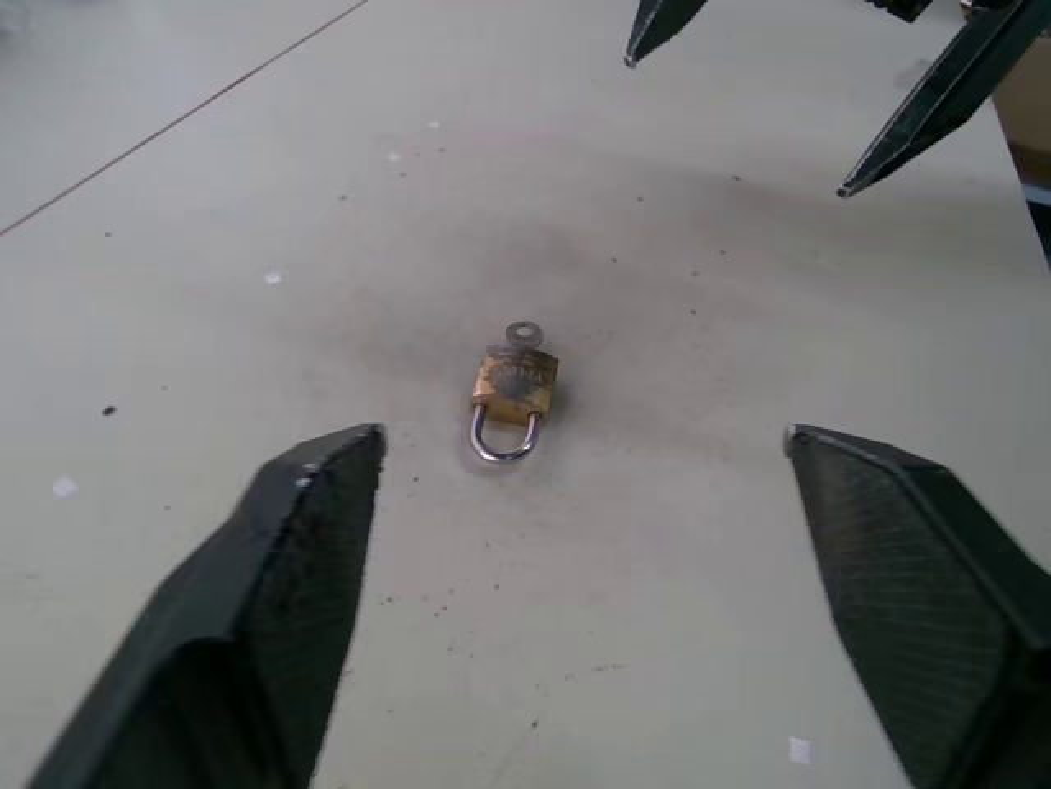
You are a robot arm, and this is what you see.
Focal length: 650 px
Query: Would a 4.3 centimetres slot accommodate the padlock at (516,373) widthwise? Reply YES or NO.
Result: YES
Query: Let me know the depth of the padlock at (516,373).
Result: 19.4 centimetres
